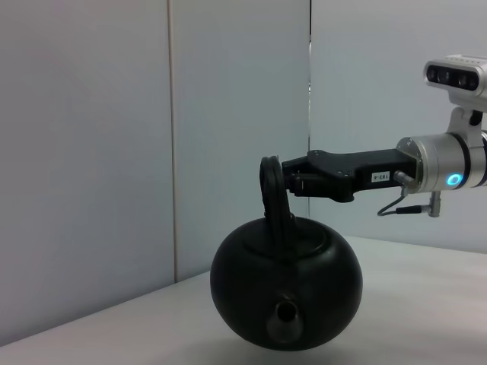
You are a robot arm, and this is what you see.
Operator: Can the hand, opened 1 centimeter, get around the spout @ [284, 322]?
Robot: nope
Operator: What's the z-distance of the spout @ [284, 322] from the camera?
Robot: around 35.3 centimeters
